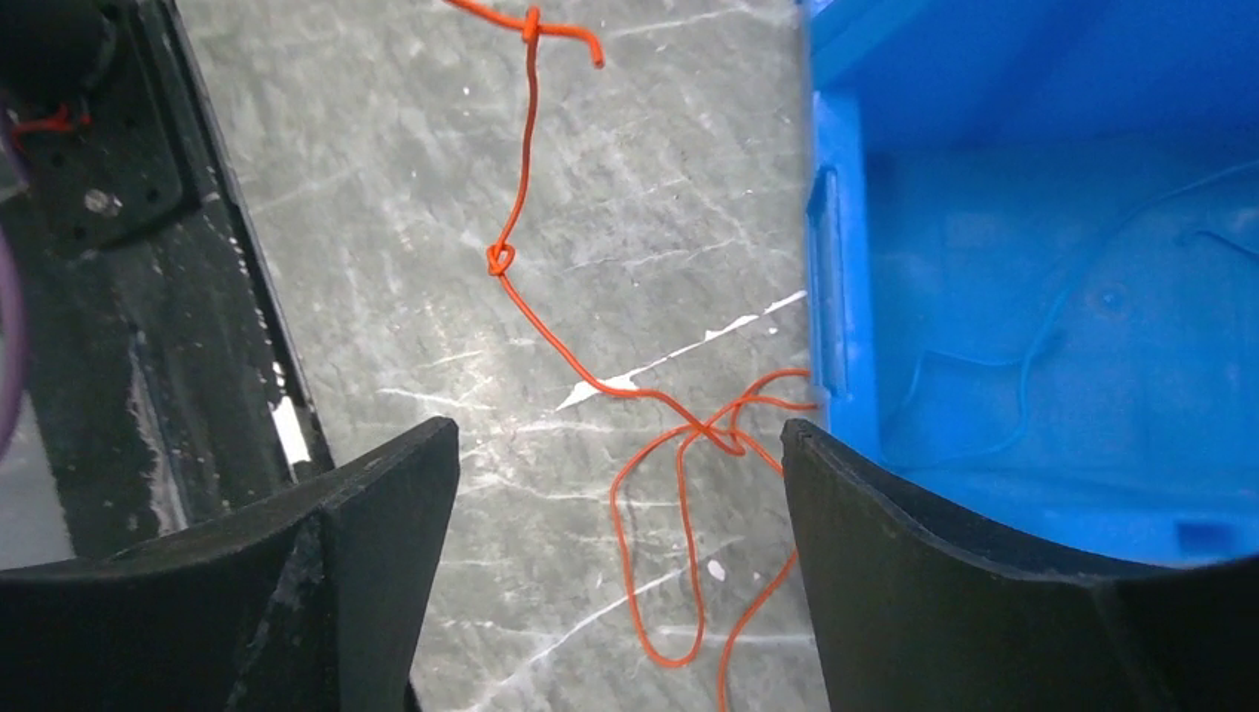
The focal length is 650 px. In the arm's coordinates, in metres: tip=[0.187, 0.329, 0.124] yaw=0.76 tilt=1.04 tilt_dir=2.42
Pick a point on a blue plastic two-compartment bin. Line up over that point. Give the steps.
Blue plastic two-compartment bin: pixel (1034, 208)
Spot straight below the gripper: (669, 443)
Gap right in the picture ≈ 0.143 m
Gap up in the picture ≈ 0.090 m
Picture right, in the arm's axes = (cos(yaw), sin(yaw)) = (cos(0.76), sin(0.76)) = (0.725, 0.689)
Picture up, in the arm's axes = (-sin(yaw), cos(yaw)) = (-0.689, 0.725)
Move = gap right * picture right + gap up * picture up = 0.143 * (0.725, 0.689) + 0.090 * (-0.689, 0.725) = (0.042, 0.164) m
Goal = tip + move = (0.187, 0.329) + (0.042, 0.164) = (0.229, 0.493) m
Length of the move = sqrt(0.042^2 + 0.164^2) = 0.169 m
Lined up to begin with (within 0.02 m)? 0.169 >= 0.02, so no
